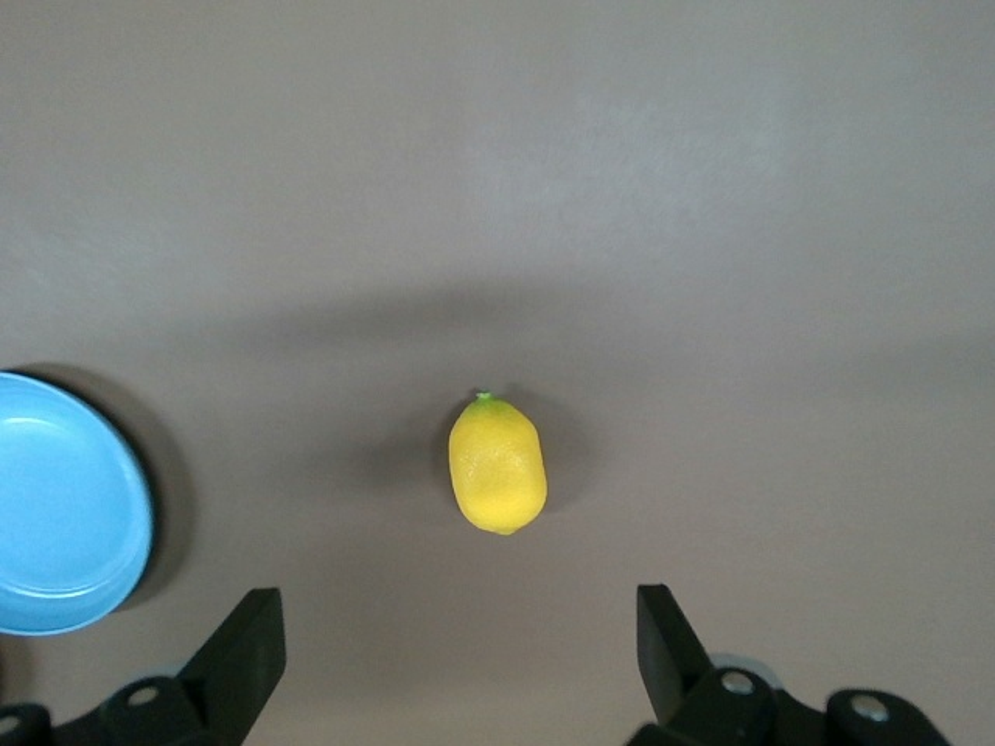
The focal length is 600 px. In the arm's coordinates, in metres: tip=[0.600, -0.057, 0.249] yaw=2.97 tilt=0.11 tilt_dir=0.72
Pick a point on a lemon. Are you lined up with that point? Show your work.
Lemon: at (498, 465)
Going straight down, the gripper lands at: (507, 388)
Offset right in the picture ≈ -0.003 m
Offset up in the picture ≈ -0.035 m
Picture right, in the arm's axes = (cos(yaw), sin(yaw)) = (cos(2.97), sin(2.97)) = (-0.985, 0.171)
Picture up, in the arm's axes = (-sin(yaw), cos(yaw)) = (-0.171, -0.985)
Move = offset right · picture right + offset up · picture up = -0.003 · (-0.985, 0.171) + (-0.035) · (-0.171, -0.985) = (0.009, 0.034) m
Target = tip + move = (0.600, -0.057) + (0.009, 0.034) = (0.609, -0.023) m
Distance to move = √(0.009² + 0.034²) = 0.035 m
Lined up (within 0.02 m)? 0.035 ≥ 0.02, so no
